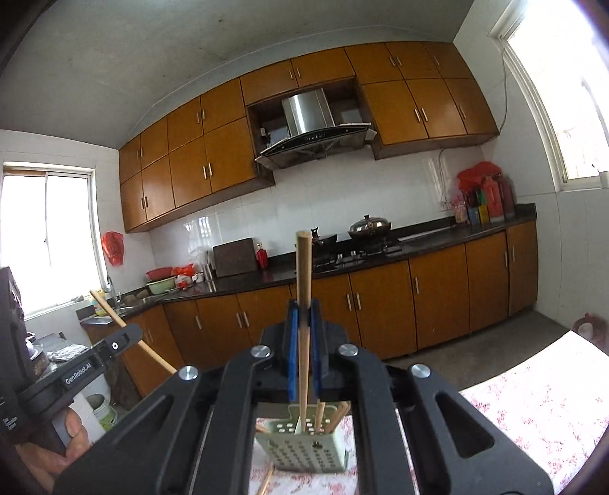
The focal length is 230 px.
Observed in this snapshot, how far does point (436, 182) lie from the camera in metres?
1.73

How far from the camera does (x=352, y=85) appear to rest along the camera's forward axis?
152.7 cm

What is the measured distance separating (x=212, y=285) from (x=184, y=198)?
764 millimetres

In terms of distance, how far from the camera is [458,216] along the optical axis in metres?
1.64

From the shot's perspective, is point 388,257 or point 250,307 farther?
point 250,307

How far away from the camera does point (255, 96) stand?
1540mm

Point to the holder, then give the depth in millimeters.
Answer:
(304, 445), 251 millimeters

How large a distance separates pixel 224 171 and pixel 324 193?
2.711ft

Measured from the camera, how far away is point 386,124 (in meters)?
1.41

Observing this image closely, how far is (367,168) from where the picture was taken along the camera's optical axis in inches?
71.79

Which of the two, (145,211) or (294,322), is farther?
(145,211)

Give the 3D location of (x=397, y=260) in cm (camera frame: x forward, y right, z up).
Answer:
(131.4, 55.9, -7.1)

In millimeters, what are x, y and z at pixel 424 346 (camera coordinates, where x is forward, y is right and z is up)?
(1346, 824, -667)

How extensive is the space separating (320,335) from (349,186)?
6.216 ft

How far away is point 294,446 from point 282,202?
1.86m

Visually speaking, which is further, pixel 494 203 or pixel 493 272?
pixel 494 203

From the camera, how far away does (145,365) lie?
50.45 inches

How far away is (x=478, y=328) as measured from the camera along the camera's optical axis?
49.51 inches
